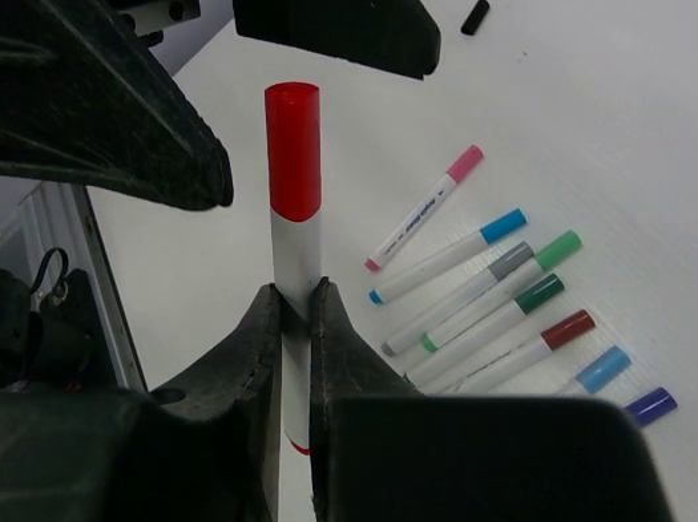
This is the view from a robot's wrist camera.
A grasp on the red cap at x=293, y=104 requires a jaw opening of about 0.5 inches.
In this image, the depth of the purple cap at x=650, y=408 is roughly 11.0 inches.
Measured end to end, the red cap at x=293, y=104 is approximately 1.2 inches.
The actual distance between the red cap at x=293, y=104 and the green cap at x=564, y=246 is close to 10.9 inches.
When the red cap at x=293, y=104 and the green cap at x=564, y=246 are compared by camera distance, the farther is the green cap.
